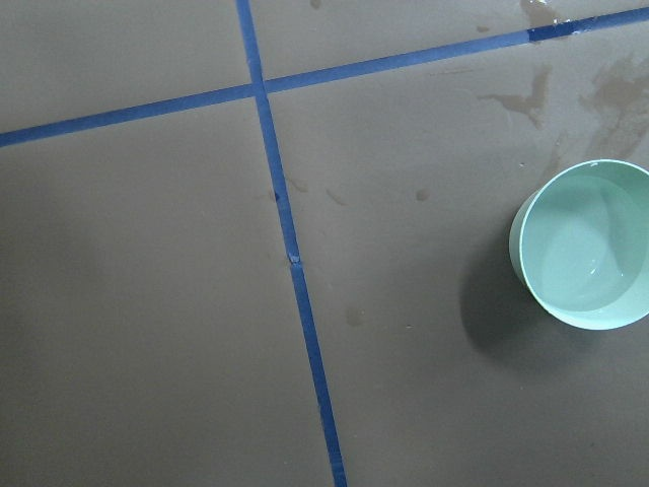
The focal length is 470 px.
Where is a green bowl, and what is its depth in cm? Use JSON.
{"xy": [589, 247], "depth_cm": 36.4}
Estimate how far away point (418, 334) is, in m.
0.367
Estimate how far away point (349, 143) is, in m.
0.358
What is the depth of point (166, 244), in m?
0.356
